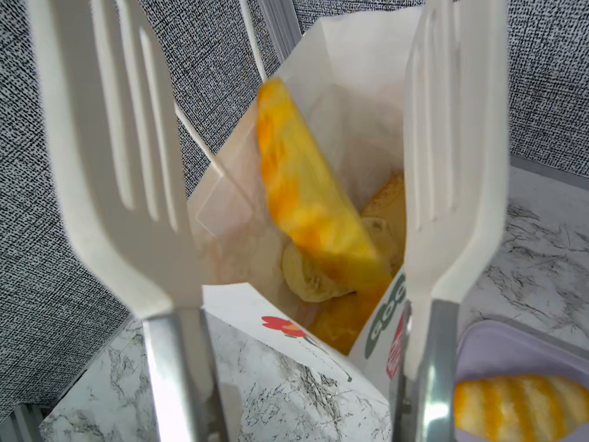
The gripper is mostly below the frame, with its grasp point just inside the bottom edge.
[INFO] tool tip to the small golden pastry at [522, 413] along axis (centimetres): 11
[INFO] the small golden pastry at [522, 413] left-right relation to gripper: right
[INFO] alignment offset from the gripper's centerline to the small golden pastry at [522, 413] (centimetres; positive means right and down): 18, 15
